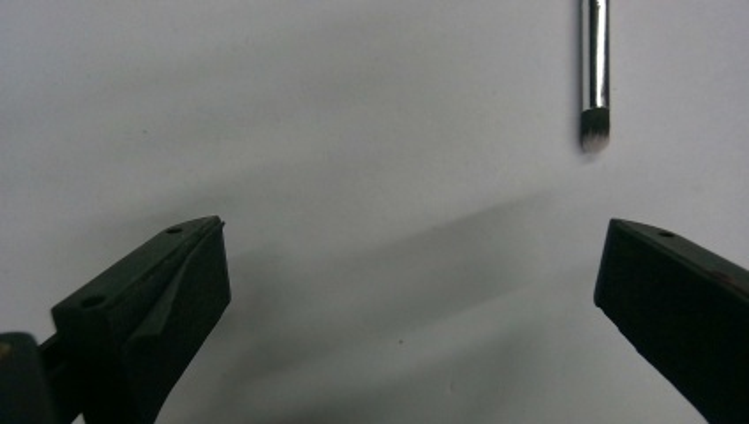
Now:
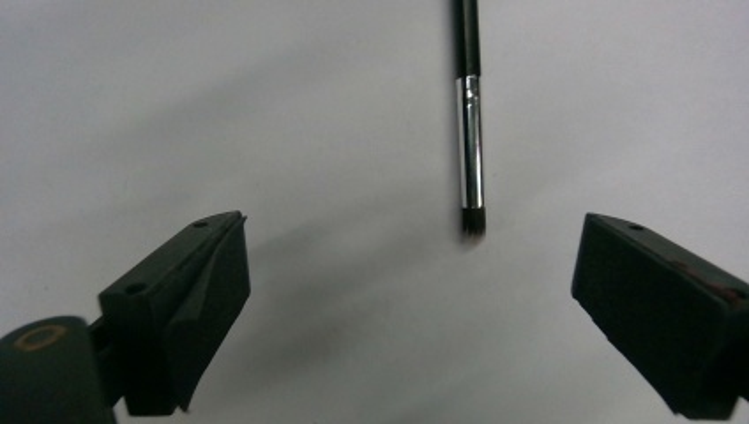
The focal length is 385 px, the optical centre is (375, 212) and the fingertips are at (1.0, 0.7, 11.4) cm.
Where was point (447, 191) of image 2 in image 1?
[568, 98]
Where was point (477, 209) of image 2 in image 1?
[601, 108]
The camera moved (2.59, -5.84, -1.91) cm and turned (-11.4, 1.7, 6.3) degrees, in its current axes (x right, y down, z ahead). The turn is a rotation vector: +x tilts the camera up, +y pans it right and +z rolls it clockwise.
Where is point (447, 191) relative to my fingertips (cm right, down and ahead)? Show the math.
Same point in image 1: (568, 98)
Lens distortion: small
With the camera's turn undone = (568, 98) rotated by (11.4, -1.7, -6.3) degrees = (551, -12)
Disparity in y = -12 - 191 = -203 px
Pixels from centre = -12 - 212 = -224 px
Depth = (focal length × move down - pixels from centre × move ahead) / disparity = (385 × (-5.84) - (-224) × (-1.91)) / (-203) = (-2248.4 - 427.84) / (-203) = -2676.24 / (-203) = 13.2 cm
Right of the camera = (x - centre x) × depth / focal length = (447 - 375) × 13.2 / 385 = 2.5 cm
Down from the camera = (y - centre y) × depth / focal length = (191 - 212) × 13.2 / 385 = -0.7 cm
Offset = (right, down, depth) - fingertips = (2.5, -0.7, 13.2) - (1.0, 0.7, 11.4) = (1.5, -1.4, 1.8) cm
Would the fingertips close on that exact spot? no
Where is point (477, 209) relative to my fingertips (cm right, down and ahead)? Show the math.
Same point in image 1: (601, 108)
Lens distortion: small
With the camera's turn undone = (601, 108) rotated by (11.4, -1.7, -6.3) degrees = (586, -4)
Disparity in y = -4 - 209 = -213 px
Pixels from centre = -4 - 212 = -216 px
Depth = (focal length × move down - pixels from centre × move ahead) / disparity = (385 × (-5.84) - (-216) × (-1.91)) / (-213) = (-2248.4 - 412.56) / (-213) = -2660.96 / (-213) = 12.5 cm
Right of the camera = (x - centre x) × depth / focal length = (477 - 375) × 12.5 / 385 = 3.3 cm
Down from the camera = (y - centre y) × depth / focal length = (209 - 212) × 12.5 / 385 = -0.1 cm
Offset = (right, down, depth) - fingertips = (3.3, -0.1, 12.5) - (1.0, 0.7, 11.4) = (2.3, -0.8, 1.1) cm
Would the fingertips close on that exact spot? maybe
